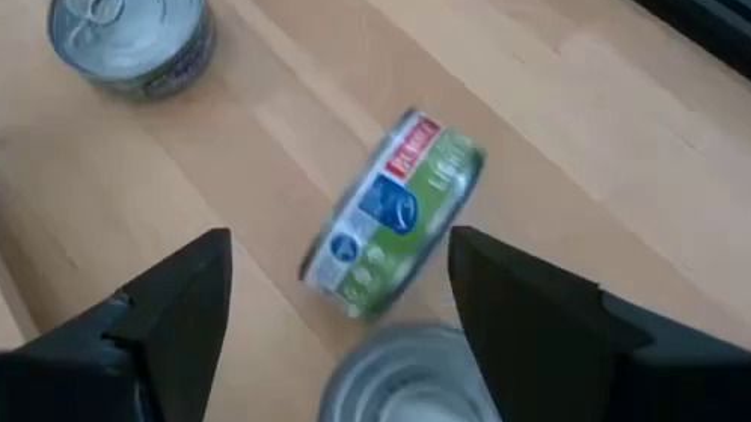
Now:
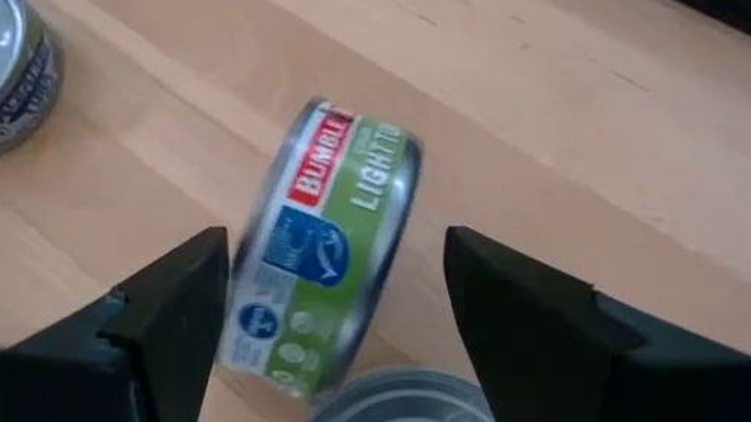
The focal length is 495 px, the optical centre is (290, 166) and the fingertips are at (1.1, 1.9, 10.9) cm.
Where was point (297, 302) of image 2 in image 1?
[374, 240]
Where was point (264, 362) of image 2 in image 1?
[339, 280]
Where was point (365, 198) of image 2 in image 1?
[438, 182]
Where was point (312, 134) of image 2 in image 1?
[409, 131]
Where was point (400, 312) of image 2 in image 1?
[435, 285]
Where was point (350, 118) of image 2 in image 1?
[438, 126]
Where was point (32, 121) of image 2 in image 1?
[187, 80]
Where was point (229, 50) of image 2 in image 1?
[351, 55]
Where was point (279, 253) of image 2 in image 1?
[371, 204]
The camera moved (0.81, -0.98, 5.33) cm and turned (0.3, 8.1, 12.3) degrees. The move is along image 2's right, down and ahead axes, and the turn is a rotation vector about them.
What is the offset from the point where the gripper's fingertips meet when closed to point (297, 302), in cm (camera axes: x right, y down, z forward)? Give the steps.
Match in image 1: (374, 240)
Lens distortion: small
Corrected for the turn = (374, 240) rotated by (-0.3, -8.1, -12.3) degrees = (318, 230)
Parallax in y = 230 − 302 = -72 px
Pixels from centre = 230 − 166 = 64 px
Depth = (focal length × move down − pixels from centre × move ahead) ÷ parallax = (495 × (-0.98) − 64 × 5.33) ÷ (-72) = (-485.1 − 341.12) ÷ (-72) = -826.22 ÷ (-72) = 11.5 cm
Right of the camera = (x − centre x) × depth ÷ focal length = (297 − 290) × 11.5 ÷ 495 = 0.2 cm
Down from the camera = (y − centre y) × depth ÷ focal length = (302 − 166) × 11.5 ÷ 495 = 3.2 cm
Offset = (right, down, depth) − fingertips = (0.2, 3.2, 11.5) − (1.1, 1.9, 10.9) = (-0.9, 1.3, 0.6) cm
Between the fingers? maybe
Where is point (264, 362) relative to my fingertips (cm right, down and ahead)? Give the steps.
Match in image 1: (339, 280)
Lens distortion: small
Corrected for the turn = (339, 280) rotated by (-0.3, -8.1, -12.3) degrees = (293, 276)
Parallax in y = 276 − 362 = -86 px
Pixels from centre = 276 − 166 = 110 px
Depth = (focal length × move down − pixels from centre × move ahead) ÷ parallax = (495 × (-0.98) − 110 × 5.33) ÷ (-86) = (-485.1 − 586.3) ÷ (-86) = -1071.4 ÷ (-86) = 12.5 cm
Right of the camera = (x − centre x) × depth ÷ focal length = (264 − 290) × 12.5 ÷ 495 = -0.7 cm
Down from the camera = (y − centre y) × depth ÷ focal length = (362 − 166) × 12.5 ÷ 495 = 4.9 cm
Offset = (right, down, depth) − fingertips = (-0.7, 4.9, 12.5) − (1.1, 1.9, 10.9) = (-1.8, 3.0, 1.6) cm
Between the fingers? no
